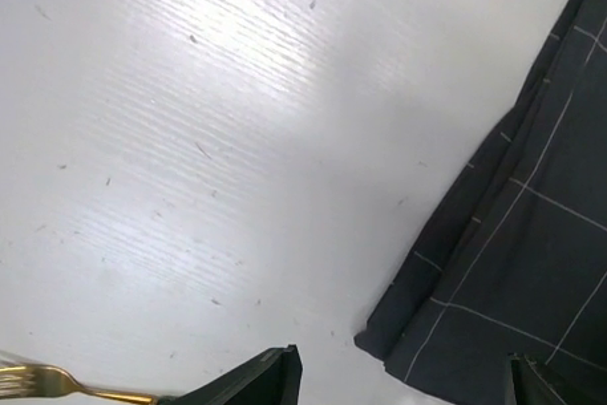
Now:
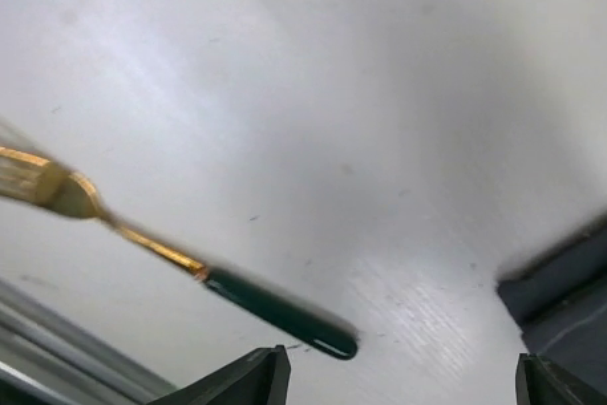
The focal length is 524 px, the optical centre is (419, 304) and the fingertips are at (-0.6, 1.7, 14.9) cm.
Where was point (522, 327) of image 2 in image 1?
[385, 363]
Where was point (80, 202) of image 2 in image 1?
[61, 384]
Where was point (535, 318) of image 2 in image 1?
[390, 353]
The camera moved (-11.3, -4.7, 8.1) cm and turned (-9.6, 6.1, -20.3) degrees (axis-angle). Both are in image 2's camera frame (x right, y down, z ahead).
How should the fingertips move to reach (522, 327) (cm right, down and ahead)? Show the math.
Same point in image 1: (385, 363)
Lens distortion: small
Corrected for the turn = (385, 363) rotated by (9.6, -6.1, 20.3) degrees = (326, 251)
Shift in x = 326 - 522 = -196 px
Pixels from centre = 326 - 419 = -93 px
Depth = (focal length * move right - pixels from centre * move ahead) / shift = (524 * (-11.3) - (-93) * 8.1) / (-196) = (-5921.2 - (-753.3)) / (-196) = -5167.9 / (-196) = 26.4 cm
Right of the camera = (x - centre x) * depth / focal length = (522 - 419) * 26.4 / 524 = 5.2 cm
Down from the camera = (y - centre y) * depth / focal length = (327 - 304) * 26.4 / 524 = 1.2 cm
From the fingertips = (right, down, depth) - fingertips = (5.2, 1.2, 26.4) - (-0.6, 1.7, 14.9) = (5.8, -0.5, 11.5) cm
Between the fingers? no
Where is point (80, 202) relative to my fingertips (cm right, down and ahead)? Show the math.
Same point in image 1: (61, 384)
Lens distortion: small
Corrected for the turn = (61, 384) rotated by (9.6, -6.1, 20.3) degrees = (-21, 149)
Shift in x = -21 - 80 = -101 px
Pixels from centre = -21 - 419 = -440 px
Depth = (focal length * move right - pixels from centre * move ahead) / shift = (524 * (-11.3) - (-440) * 8.1) / (-101) = (-5921.2 - (-3564)) / (-101) = -2357.2 / (-101) = 23.3 cm
Right of the camera: about -15.3 cm
Down from the camera: about -4.6 cm
From the fingertips = (right, down, depth) - fingertips = (-15.3, -4.6, 23.3) - (-0.6, 1.7, 14.9) = (-14.7, -6.3, 8.4) cm
Between the fingers? no
